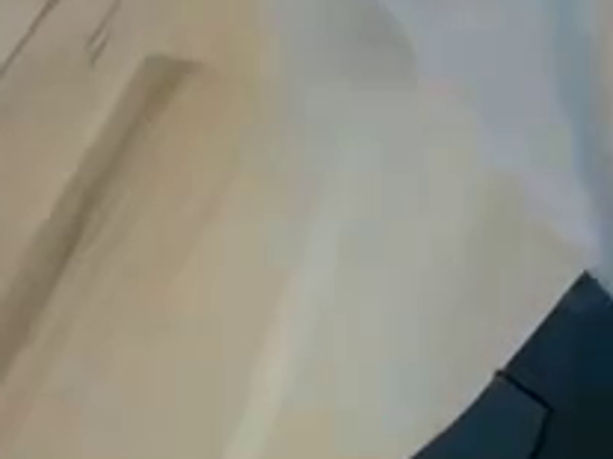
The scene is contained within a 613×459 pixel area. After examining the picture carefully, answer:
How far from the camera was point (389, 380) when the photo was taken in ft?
0.84

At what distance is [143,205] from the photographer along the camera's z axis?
0.30m

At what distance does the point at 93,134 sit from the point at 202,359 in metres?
0.09

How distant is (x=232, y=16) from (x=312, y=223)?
0.298ft

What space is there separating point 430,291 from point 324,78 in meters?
0.09

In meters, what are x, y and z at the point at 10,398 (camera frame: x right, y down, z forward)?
(-0.074, 0.043, 0.276)

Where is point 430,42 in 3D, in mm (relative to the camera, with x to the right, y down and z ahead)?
(41, -62, 316)

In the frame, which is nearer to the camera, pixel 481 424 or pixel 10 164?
pixel 481 424

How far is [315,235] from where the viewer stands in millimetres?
285

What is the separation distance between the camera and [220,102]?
31.7cm

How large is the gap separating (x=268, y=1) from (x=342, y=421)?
0.506 feet

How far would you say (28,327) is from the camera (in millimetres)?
287

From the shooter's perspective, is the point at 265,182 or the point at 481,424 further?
the point at 265,182

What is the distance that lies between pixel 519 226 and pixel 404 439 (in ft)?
0.23

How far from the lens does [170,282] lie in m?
0.28

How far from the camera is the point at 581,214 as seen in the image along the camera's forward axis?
0.886 ft

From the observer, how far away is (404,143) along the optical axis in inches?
11.65

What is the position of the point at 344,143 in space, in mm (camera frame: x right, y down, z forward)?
(13, -27, 300)

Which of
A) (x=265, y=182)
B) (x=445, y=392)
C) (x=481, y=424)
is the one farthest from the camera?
(x=265, y=182)

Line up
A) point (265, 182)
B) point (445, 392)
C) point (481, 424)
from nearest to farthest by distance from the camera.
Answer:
point (481, 424) < point (445, 392) < point (265, 182)

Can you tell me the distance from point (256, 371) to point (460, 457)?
0.674 ft

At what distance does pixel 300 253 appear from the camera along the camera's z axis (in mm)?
282
